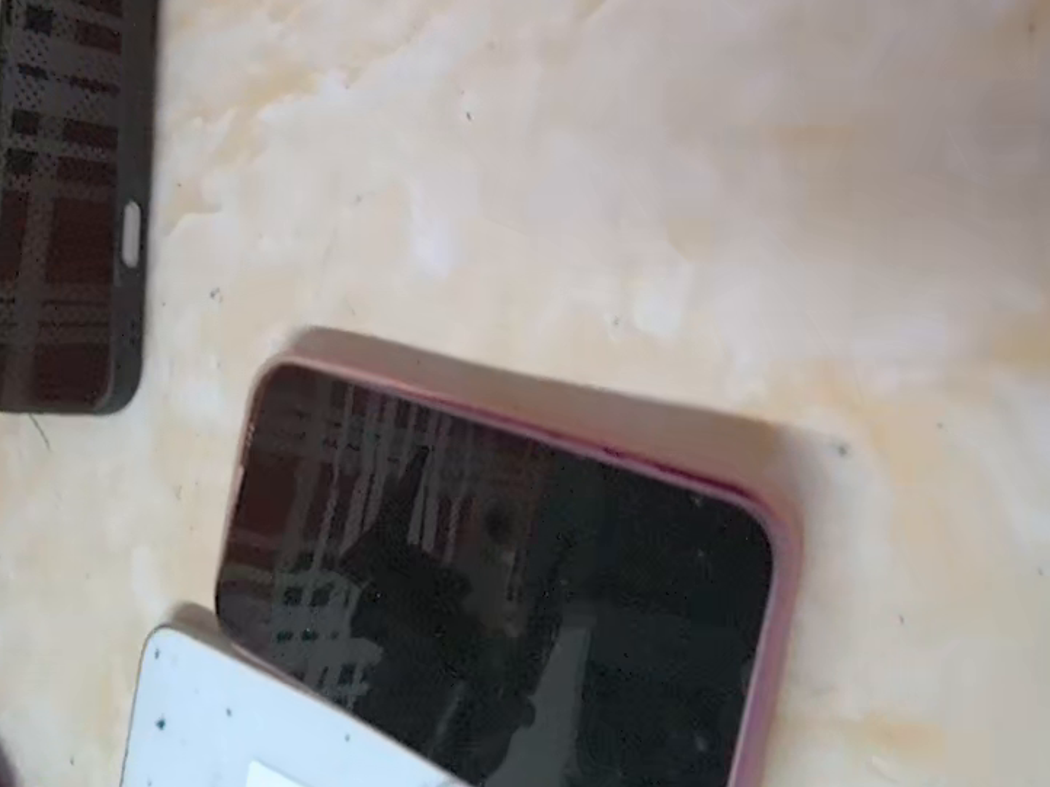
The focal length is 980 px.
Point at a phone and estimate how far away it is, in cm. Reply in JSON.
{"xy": [532, 597], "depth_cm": 21.0}
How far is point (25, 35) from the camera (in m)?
0.333
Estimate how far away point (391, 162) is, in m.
0.258
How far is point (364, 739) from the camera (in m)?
0.240
